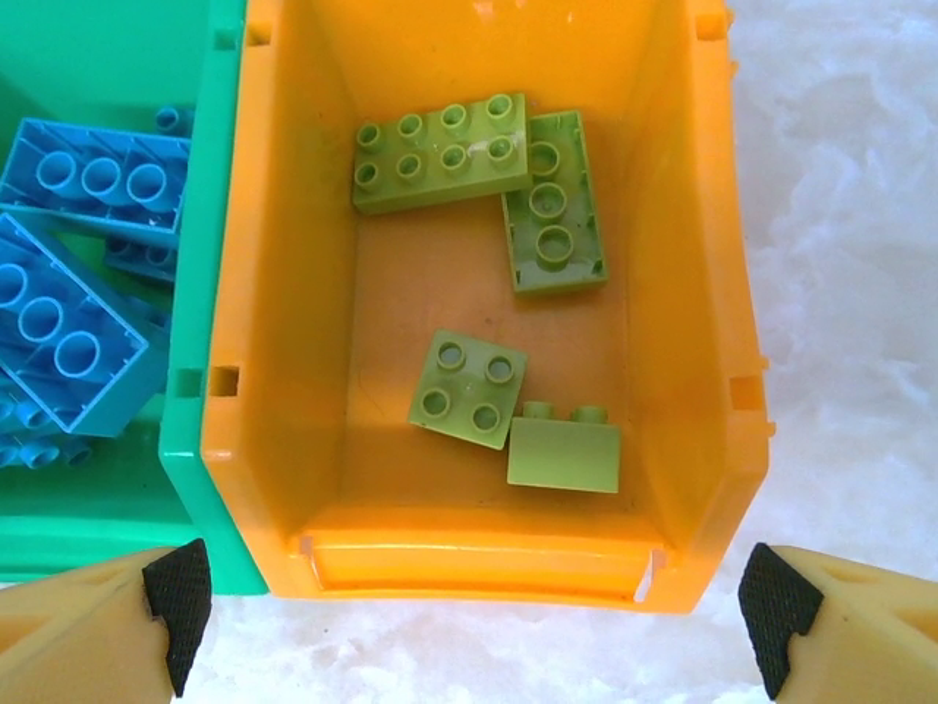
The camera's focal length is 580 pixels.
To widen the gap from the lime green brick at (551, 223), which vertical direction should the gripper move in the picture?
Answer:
down
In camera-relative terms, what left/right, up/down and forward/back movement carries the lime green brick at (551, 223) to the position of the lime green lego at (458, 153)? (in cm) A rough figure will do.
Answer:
3 cm to the left; 2 cm up; 0 cm back
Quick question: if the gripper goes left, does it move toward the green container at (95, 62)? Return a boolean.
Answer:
true
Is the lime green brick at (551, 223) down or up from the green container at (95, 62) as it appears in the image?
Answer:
down
